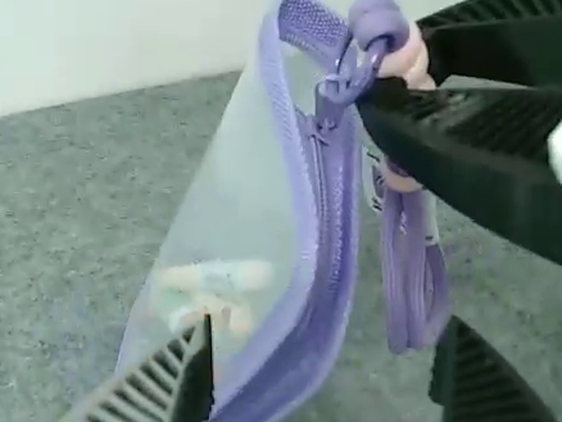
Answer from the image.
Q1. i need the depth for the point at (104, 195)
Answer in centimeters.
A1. The point at (104, 195) sits about 40.3 cm away.

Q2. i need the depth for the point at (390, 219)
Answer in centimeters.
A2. The point at (390, 219) sits about 17.0 cm away.

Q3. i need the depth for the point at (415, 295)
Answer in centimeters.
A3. The point at (415, 295) sits about 17.8 cm away.

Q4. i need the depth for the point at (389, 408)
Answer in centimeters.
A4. The point at (389, 408) sits about 31.6 cm away.

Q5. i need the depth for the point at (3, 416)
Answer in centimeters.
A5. The point at (3, 416) sits about 29.0 cm away.

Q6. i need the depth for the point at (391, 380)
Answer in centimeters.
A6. The point at (391, 380) sits about 32.8 cm away.

